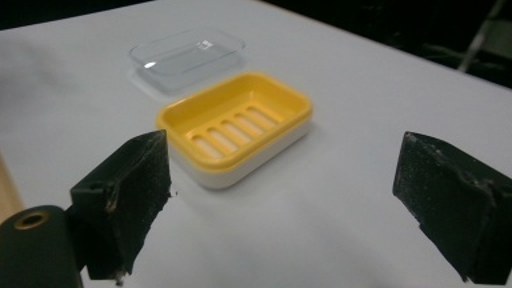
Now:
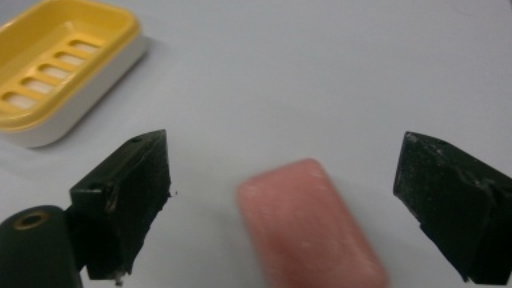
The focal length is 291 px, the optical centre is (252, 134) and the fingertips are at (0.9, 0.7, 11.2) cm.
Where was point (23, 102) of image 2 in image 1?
[204, 144]
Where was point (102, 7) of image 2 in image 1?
[284, 88]
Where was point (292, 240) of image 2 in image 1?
out of view
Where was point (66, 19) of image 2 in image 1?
[251, 88]
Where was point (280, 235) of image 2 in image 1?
out of view
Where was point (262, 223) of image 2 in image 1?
out of view
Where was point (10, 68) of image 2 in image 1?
[203, 117]
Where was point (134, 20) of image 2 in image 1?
[310, 107]
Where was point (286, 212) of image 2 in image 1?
out of view
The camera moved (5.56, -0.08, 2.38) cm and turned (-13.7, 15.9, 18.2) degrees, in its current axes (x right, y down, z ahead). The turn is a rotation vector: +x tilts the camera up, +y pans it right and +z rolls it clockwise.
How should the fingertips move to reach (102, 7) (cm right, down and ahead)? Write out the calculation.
In image 1: (284, 88)
Lens distortion: small
With the camera's turn undone = (284, 88) rotated by (13.7, -15.9, -18.2) degrees = (174, 17)
Disparity in x = 174 - 102 = 72 px
Pixels from centre = 174 - 252 = -78 px
Depth = (focal length * move right - pixels from centre * move ahead) / disparity = (291 * 5.56 - (-78) * 2.38) / 72 = (1617.96 - (-185.64)) / 72 = 1803.6 / 72 = 25.0 cm
Right of the camera ~ -13.1 cm
Down from the camera ~ -11.1 cm
From the fingertips = (right, down, depth) - fingertips = (-13.1, -11.1, 25.0) - (0.9, 0.7, 11.2) = (-14.0, -11.8, 13.8) cm
Would the fingertips close on that exact spot? no
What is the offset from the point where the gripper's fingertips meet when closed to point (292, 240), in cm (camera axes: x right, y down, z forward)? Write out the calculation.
In image 1: out of view, so can't triangulate
Depth ~ 14.2 cm
Right of the camera = (x - centre x) * depth / focal length = (292 - 252) * 14.2 / 291 = 2.0 cm
Down from the camera = (y - centre y) * depth / focal length = (240 - 134) * 14.2 / 291 = 5.2 cm
From the fingertips = (right, down, depth) - fingertips = (2.0, 5.2, 14.2) - (0.9, 0.7, 11.2) = (1.1, 4.5, 3.0) cm
Would the fingertips close on that exact spot? no
